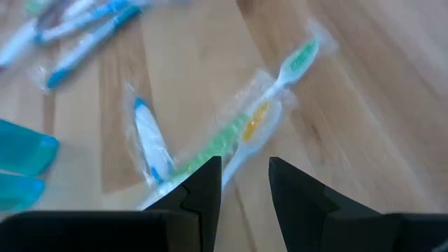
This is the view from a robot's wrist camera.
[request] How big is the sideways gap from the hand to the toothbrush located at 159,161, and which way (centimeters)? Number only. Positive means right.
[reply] -5.2
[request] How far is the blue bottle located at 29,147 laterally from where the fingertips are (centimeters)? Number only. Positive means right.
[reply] -14.8
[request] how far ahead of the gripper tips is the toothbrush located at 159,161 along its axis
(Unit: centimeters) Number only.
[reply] 3.3
